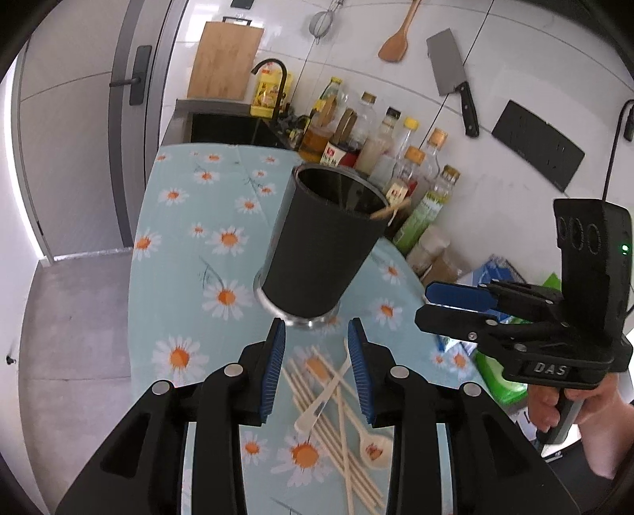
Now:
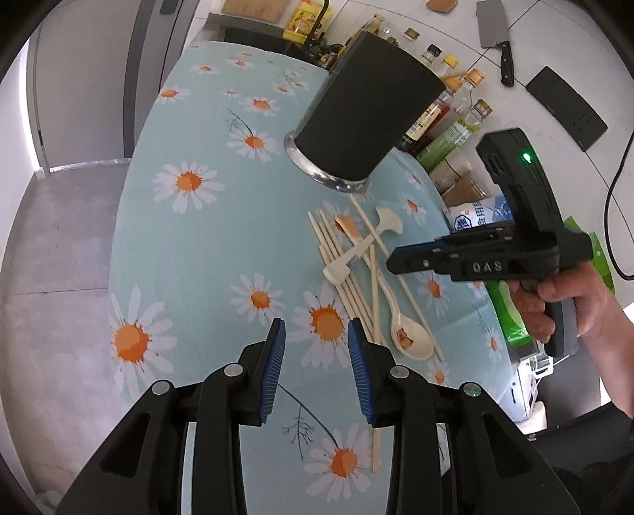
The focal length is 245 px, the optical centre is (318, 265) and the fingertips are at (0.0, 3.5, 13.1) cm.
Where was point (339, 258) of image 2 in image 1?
[311, 405]
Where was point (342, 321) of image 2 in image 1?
[317, 451]
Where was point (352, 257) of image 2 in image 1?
[320, 404]
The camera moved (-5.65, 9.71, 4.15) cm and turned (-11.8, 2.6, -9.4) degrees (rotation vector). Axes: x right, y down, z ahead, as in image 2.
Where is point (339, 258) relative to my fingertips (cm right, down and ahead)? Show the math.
Match in image 1: (311, 405)
Lens distortion: too large to triangulate
Depth by eye ≈ 19.2 cm
Right of the camera = (x - centre x) × depth / focal length = (339 - 318) × 19.2 / 245 = 1.6 cm
Down from the camera = (y - centre y) × depth / focal length = (258 - 265) × 19.2 / 245 = -0.5 cm
From the fingertips = (right, down, depth) - fingertips = (1.6, -0.5, 19.2) - (0.0, 3.5, 13.1) = (1.6, -4.0, 6.1) cm
Between the fingers? no
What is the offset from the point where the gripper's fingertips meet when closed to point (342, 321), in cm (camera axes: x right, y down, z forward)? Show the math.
Match in image 1: (317, 451)
Lens distortion: too large to triangulate
Depth by eye ≈ 18.5 cm
Right of the camera = (x - centre x) × depth / focal length = (342 - 318) × 18.5 / 245 = 1.8 cm
Down from the camera = (y - centre y) × depth / focal length = (321 - 265) × 18.5 / 245 = 4.2 cm
From the fingertips = (right, down, depth) - fingertips = (1.8, 4.2, 18.5) - (0.0, 3.5, 13.1) = (1.8, 0.7, 5.4) cm
Between the fingers? no
